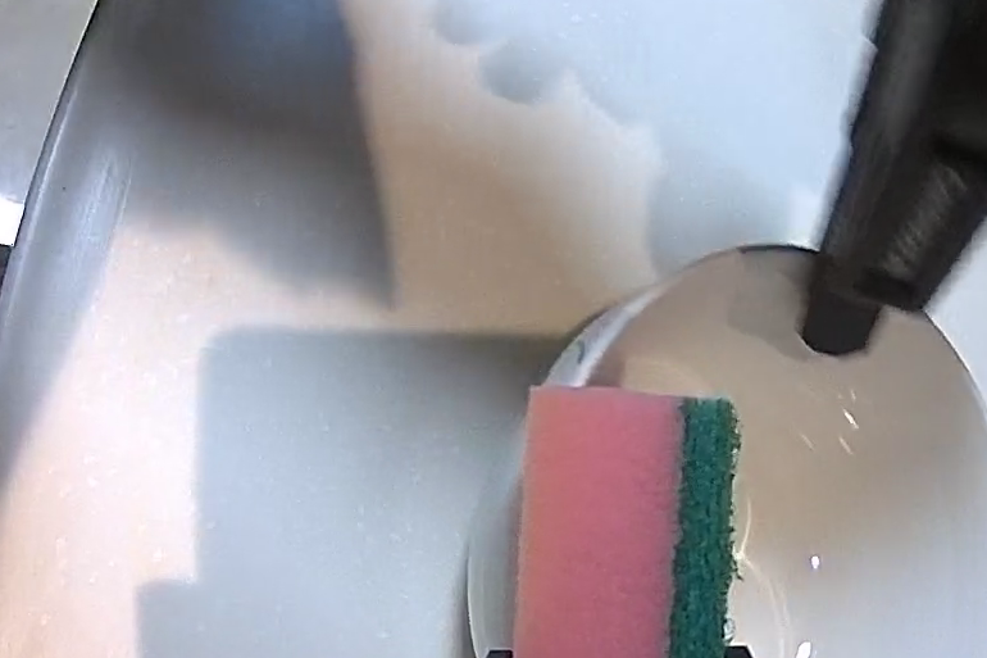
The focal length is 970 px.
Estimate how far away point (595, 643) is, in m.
0.12
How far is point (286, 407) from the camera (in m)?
0.22
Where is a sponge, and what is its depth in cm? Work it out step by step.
Location: (626, 602)
Edge pixels: (514, 608), (725, 623)
Apparent size = sqrt((725 - 514)^2 + (623 - 608)^2) = 212 px
True size: about 2.8 cm
Distance from the camera = focal length * true size / apparent size = 970 * 2.8 / 212 = 12.8 cm
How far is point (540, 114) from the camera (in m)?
0.27
